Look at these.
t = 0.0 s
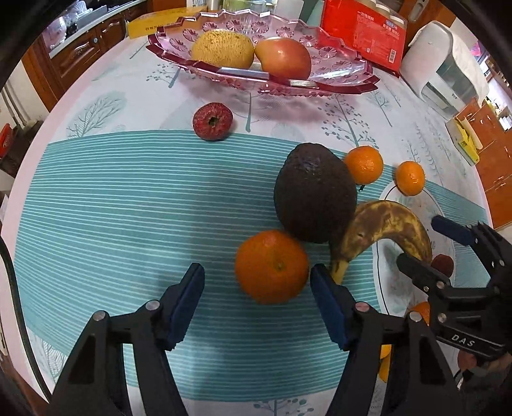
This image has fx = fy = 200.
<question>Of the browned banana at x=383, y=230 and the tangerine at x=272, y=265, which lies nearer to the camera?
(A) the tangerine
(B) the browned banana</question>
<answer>A</answer>
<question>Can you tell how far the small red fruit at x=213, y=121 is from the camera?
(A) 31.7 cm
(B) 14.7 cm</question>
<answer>B</answer>
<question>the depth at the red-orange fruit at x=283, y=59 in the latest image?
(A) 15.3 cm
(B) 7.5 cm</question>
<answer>A</answer>
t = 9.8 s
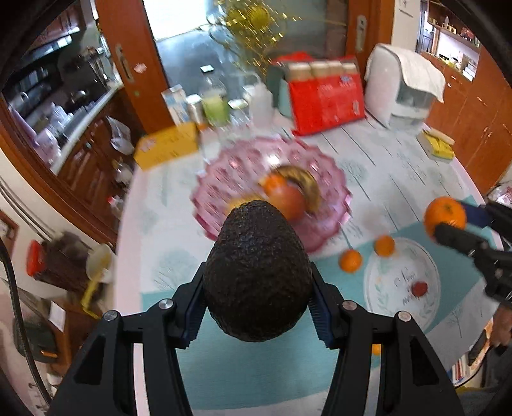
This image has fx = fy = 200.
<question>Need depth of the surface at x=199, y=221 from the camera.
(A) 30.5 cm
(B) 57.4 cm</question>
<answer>A</answer>
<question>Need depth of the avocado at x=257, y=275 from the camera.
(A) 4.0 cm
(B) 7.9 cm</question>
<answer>B</answer>
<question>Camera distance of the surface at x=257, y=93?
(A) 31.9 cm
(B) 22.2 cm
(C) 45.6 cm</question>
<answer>C</answer>
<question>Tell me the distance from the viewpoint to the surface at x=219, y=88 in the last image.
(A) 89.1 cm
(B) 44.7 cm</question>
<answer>B</answer>
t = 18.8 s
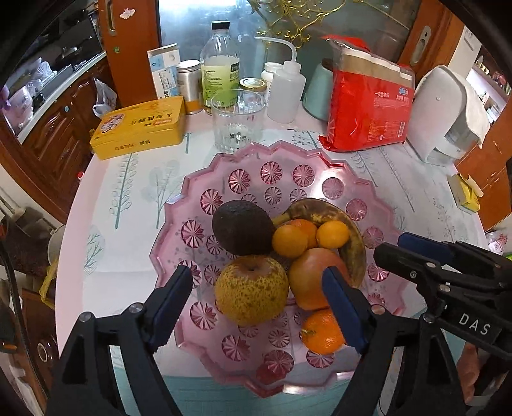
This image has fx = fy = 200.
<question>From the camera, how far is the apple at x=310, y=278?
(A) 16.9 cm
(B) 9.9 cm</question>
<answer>A</answer>
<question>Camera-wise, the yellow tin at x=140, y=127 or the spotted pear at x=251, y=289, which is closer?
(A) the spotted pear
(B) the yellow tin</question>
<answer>A</answer>
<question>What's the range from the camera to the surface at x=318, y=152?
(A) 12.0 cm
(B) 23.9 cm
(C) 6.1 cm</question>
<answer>B</answer>
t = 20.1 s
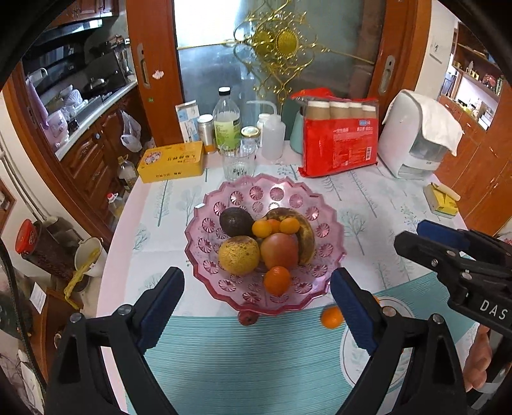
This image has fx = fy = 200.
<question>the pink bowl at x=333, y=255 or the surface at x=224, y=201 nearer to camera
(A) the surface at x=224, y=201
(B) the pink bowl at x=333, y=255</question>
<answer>B</answer>
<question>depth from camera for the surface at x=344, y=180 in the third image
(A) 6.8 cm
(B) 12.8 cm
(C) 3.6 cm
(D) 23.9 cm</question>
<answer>D</answer>
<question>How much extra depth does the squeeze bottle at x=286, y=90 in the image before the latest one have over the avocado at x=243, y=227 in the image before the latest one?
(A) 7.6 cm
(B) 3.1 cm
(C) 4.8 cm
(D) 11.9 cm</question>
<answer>D</answer>
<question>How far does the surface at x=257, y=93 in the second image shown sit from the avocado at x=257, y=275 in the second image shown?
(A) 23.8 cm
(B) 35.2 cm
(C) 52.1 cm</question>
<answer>C</answer>
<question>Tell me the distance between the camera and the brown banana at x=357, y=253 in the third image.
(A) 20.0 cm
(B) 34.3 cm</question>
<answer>A</answer>
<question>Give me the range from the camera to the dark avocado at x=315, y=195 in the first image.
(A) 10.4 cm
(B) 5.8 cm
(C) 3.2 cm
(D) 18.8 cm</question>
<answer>A</answer>
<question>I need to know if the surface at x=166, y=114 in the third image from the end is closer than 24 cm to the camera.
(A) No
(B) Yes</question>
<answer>A</answer>
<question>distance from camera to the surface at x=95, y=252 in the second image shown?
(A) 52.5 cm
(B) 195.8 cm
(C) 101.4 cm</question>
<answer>C</answer>
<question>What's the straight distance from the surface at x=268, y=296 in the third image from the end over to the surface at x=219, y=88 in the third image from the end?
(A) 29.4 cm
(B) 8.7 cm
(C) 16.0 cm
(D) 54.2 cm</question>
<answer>D</answer>
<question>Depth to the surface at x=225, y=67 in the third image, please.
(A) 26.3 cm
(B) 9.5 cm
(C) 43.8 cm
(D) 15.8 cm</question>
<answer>A</answer>
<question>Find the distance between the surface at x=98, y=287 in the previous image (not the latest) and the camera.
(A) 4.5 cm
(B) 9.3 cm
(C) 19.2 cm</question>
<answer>C</answer>
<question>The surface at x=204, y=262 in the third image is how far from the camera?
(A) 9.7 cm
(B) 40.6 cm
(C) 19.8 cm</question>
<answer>C</answer>
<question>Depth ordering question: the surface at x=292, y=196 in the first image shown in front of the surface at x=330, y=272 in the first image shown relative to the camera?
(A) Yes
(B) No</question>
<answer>A</answer>
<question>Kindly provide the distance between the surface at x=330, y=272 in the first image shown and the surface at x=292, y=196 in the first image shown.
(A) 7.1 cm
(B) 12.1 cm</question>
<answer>A</answer>
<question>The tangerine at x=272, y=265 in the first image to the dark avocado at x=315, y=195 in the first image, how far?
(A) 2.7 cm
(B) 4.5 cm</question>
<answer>B</answer>
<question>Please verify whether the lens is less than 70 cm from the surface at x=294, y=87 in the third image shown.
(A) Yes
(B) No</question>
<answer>A</answer>
